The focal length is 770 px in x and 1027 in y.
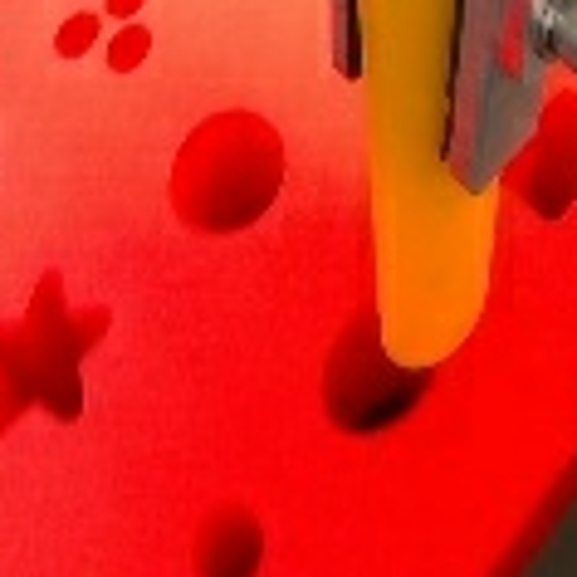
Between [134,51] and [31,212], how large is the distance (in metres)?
0.059

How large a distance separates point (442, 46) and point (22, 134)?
0.555 ft

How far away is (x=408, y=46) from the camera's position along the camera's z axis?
4.95 inches

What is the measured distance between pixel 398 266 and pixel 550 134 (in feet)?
0.331

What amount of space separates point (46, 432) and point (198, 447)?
0.133ft

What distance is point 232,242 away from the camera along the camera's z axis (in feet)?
0.744

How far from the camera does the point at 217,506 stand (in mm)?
196

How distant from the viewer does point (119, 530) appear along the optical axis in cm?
19.6

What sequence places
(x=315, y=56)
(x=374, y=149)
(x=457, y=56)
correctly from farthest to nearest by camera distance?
(x=315, y=56) → (x=374, y=149) → (x=457, y=56)

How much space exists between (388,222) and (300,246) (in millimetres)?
64

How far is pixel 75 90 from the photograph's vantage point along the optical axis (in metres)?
0.259

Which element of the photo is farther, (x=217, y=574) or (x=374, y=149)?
(x=217, y=574)

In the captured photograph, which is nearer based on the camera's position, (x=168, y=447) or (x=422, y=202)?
(x=422, y=202)

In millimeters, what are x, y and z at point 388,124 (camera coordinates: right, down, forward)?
(19, -23, 140)

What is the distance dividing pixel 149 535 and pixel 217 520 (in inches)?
0.65

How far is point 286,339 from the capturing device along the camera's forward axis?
21.1 cm

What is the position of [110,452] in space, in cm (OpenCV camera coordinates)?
(-4.5, 3.1, 20.5)

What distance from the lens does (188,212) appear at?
0.248 metres

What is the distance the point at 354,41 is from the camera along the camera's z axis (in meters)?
0.146

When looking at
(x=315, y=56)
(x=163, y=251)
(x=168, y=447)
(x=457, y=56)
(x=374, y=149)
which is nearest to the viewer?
(x=457, y=56)

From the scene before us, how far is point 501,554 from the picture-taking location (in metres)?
0.181

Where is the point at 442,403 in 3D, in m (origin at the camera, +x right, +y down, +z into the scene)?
(0.040, 0.022, 0.197)

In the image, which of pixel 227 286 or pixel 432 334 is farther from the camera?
pixel 227 286
